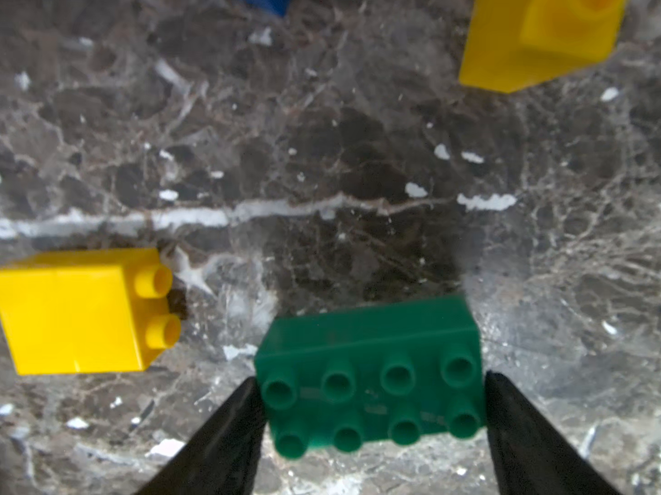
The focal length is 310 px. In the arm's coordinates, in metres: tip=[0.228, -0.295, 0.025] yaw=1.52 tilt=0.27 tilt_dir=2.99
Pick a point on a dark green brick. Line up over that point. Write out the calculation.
Dark green brick: pixel (366, 351)
Where the gripper would land: (370, 387)
Error right in the image ≈ -0.001 m
Error up in the image ≈ 0.018 m
Image right, in the arm's axes = (cos(yaw), sin(yaw)) = (cos(1.52), sin(1.52)) = (0.051, 0.999)
Image up, in the arm's axes = (-sin(yaw), cos(yaw)) = (-0.999, 0.051)
Move = error right × image right + error up × image up = -0.001 × (0.051, 0.999) + 0.018 × (-0.999, 0.051) = (-0.018, 0.000) m
Target = tip + move = (0.228, -0.295) + (-0.018, 0.000) = (0.210, -0.295) m
Length of the move = √((-0.018)² + 0.000²) = 0.018 m
Already lined up (within 0.02 m)? 0.018 < 0.02, so yes
